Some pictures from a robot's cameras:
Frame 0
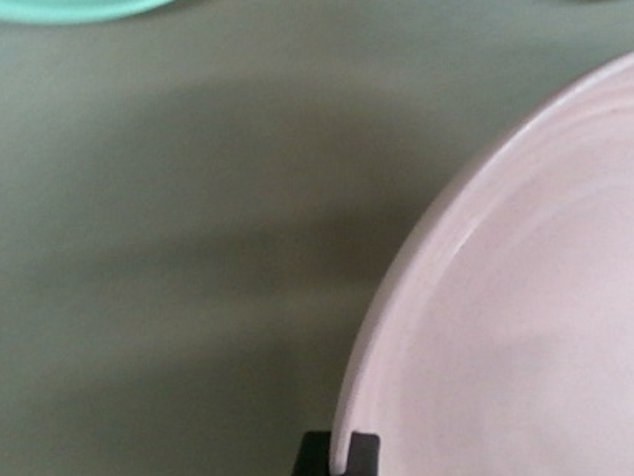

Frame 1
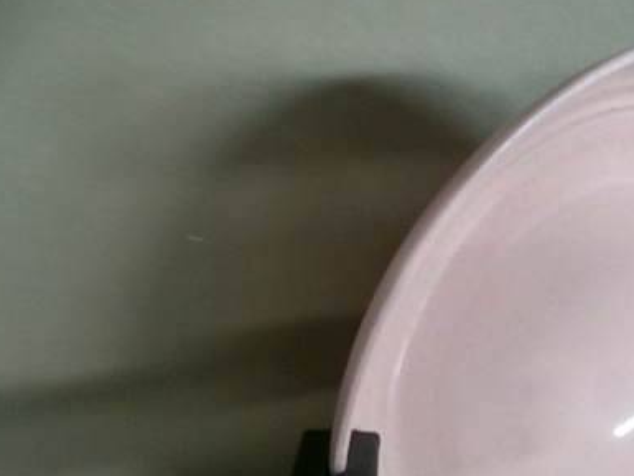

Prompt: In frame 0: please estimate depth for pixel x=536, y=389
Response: About 7.4 in.

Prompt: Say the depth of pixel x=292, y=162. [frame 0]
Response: About 11.0 in.

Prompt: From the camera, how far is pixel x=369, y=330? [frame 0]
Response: About 5.6 in.

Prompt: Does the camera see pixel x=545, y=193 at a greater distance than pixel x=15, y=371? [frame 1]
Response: No.

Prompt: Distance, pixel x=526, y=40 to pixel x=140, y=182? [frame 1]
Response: About 5.8 in.

